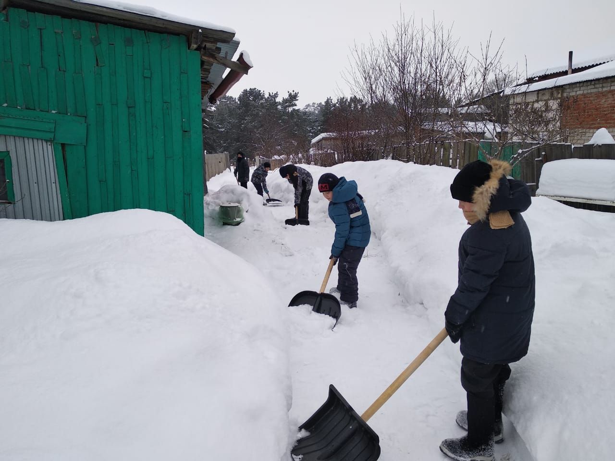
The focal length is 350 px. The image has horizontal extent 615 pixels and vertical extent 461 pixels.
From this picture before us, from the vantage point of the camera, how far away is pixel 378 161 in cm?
955

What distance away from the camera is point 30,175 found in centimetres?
435

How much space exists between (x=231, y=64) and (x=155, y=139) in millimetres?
1708

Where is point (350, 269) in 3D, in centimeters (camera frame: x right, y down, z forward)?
(51, 46, 418)

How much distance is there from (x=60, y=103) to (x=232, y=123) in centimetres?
3893

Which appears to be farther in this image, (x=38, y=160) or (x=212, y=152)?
(x=212, y=152)

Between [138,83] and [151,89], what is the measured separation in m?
0.17

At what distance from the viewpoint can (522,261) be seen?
1895mm

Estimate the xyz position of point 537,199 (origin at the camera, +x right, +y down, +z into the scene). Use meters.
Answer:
(3.21, -0.43, 4.94)

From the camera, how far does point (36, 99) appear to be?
4289 mm

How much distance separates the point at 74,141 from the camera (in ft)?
14.6

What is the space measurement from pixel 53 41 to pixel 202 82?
3.70 m

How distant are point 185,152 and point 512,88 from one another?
27.1 ft

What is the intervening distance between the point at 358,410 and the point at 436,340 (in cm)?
83

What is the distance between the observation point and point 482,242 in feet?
6.21

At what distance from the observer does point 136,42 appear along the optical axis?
15.1 ft

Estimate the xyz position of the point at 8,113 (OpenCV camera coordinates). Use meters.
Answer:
(-3.53, -1.38, 4.18)

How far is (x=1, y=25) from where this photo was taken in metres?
4.09

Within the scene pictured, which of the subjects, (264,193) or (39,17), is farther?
(264,193)

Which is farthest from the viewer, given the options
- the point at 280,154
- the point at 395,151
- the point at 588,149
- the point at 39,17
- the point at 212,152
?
the point at 212,152

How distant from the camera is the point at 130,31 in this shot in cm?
455

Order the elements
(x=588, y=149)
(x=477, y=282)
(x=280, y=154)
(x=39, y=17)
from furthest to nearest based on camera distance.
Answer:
(x=280, y=154), (x=588, y=149), (x=39, y=17), (x=477, y=282)

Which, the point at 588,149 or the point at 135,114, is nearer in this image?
the point at 135,114
